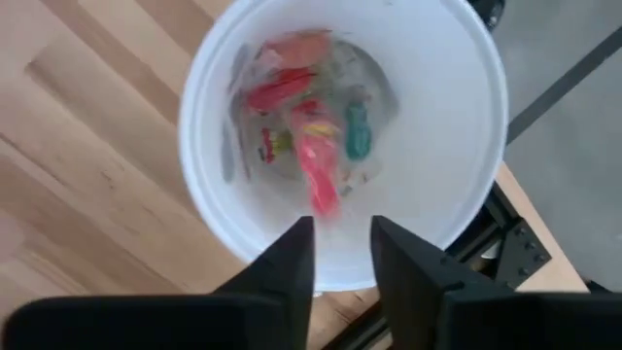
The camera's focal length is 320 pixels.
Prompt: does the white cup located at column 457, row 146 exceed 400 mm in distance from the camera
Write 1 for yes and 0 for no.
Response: 0

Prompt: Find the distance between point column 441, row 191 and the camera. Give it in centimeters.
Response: 16.8 cm.

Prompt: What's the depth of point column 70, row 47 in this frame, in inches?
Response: 8.2 in.

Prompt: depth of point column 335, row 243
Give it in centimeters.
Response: 17.4 cm.

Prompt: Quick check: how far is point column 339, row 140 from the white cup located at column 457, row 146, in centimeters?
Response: 8.6 cm.

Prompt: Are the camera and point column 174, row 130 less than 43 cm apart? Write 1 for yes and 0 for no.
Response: 1

